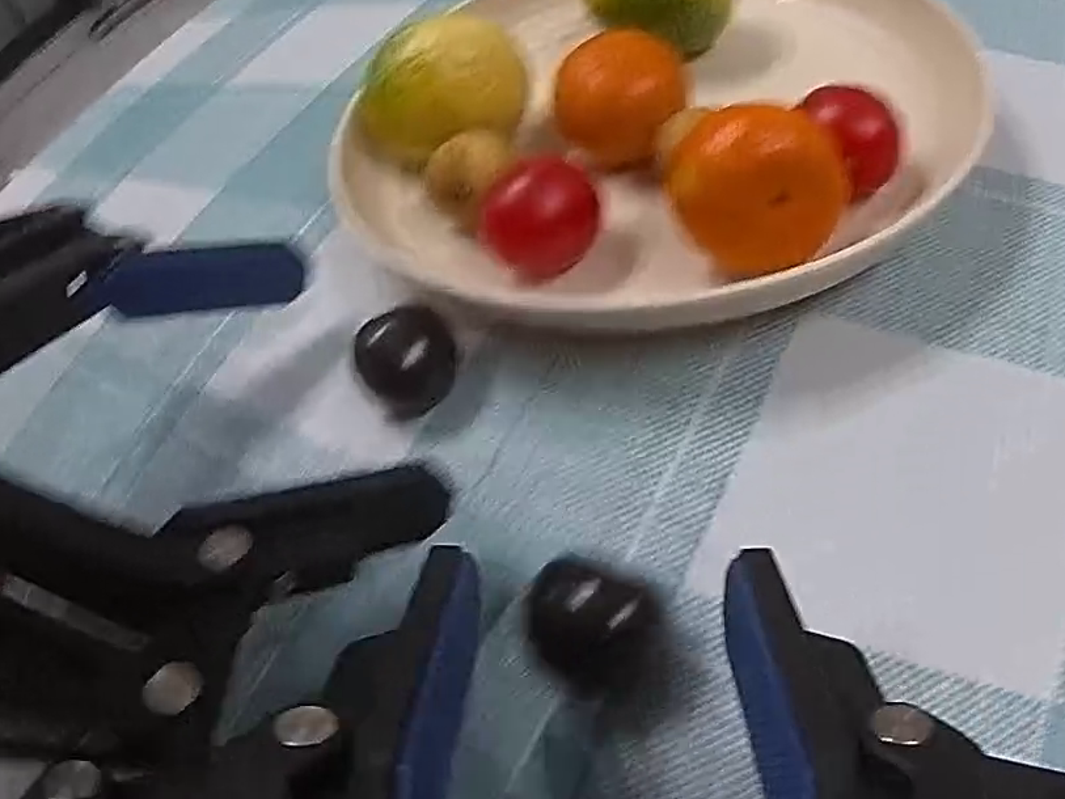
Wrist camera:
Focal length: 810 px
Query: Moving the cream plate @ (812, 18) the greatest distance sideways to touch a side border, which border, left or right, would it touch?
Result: left
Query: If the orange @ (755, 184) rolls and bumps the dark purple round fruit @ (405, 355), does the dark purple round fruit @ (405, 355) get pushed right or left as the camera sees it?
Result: left
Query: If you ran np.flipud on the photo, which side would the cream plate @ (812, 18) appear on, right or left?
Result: right
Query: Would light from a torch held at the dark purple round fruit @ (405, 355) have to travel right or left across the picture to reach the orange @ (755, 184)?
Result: right
